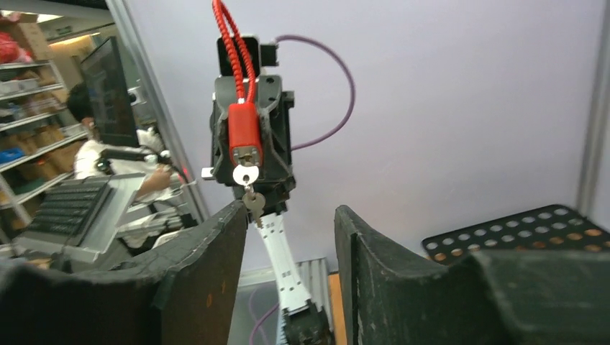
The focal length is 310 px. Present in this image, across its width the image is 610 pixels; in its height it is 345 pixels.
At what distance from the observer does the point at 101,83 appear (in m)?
0.658

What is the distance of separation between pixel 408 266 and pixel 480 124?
2.673ft

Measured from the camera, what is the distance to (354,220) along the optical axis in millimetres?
113

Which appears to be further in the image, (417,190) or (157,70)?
(417,190)

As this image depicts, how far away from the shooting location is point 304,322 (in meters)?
0.561

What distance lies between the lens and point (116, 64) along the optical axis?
58.0 cm

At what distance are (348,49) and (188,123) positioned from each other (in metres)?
0.421

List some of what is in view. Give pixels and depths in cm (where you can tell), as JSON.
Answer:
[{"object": "key", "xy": [245, 175], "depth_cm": 18.8}, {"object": "red cable lock", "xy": [245, 133]}]

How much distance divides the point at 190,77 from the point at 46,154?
4.432m

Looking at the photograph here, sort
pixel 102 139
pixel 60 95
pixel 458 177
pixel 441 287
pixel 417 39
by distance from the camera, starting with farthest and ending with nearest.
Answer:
pixel 60 95
pixel 458 177
pixel 102 139
pixel 417 39
pixel 441 287

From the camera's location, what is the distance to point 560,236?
720mm

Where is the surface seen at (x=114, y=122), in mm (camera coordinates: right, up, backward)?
(-397, 102, -651)

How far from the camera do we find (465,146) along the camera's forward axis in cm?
78.0

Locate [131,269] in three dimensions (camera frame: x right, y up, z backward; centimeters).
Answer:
(-3.7, -2.2, -6.7)

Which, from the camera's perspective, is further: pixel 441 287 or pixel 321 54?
pixel 321 54

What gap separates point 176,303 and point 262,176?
17.8 cm

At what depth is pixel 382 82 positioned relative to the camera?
0.720 meters

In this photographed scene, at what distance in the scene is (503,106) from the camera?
738 millimetres
